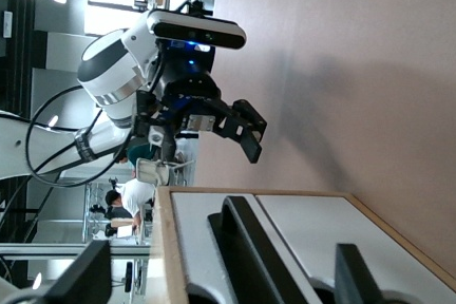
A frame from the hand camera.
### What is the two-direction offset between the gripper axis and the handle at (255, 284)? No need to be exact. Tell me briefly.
Move the gripper 0.01 m right and 0.05 m down.

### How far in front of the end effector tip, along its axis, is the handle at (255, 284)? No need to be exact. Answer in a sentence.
Depth-wise, along the approach, the handle at (255, 284) lies in front of the fingers by 0.06 m.

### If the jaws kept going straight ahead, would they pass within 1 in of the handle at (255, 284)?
no

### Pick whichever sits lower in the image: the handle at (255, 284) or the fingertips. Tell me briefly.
In the image, the handle at (255, 284) appears lower than the fingertips.

